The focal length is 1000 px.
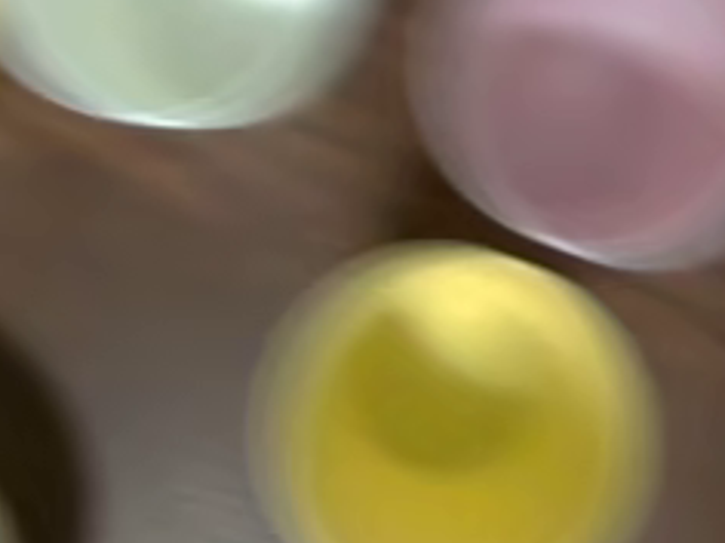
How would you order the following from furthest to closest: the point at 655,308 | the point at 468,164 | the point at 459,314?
the point at 655,308 → the point at 459,314 → the point at 468,164

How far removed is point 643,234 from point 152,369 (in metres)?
0.152

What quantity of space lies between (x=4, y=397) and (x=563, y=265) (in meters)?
0.164

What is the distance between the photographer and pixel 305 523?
219 mm

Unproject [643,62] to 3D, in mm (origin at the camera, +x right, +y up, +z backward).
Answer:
(63, 47, -217)

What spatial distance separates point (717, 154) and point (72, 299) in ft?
0.604

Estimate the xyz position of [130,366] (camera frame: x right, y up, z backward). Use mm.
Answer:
(-65, -27, -296)

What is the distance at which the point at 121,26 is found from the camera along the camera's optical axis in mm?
228

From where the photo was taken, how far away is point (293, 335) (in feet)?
0.964

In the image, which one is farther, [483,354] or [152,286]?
[152,286]

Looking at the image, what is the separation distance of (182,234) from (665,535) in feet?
0.548

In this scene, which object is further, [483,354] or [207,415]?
[207,415]

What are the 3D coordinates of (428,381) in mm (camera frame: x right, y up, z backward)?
(17, -27, -248)

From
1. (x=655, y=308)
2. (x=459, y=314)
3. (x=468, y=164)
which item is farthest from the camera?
(x=655, y=308)

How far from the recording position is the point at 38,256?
11.71 inches

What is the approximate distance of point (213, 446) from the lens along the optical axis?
29.6cm

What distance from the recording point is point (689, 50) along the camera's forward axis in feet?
0.700

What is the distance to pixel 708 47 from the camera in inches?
8.32

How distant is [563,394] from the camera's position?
226 millimetres

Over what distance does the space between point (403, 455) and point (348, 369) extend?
29mm

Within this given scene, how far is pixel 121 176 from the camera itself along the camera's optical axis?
296 millimetres

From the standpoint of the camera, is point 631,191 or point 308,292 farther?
point 308,292

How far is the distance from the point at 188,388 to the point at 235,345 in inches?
0.70
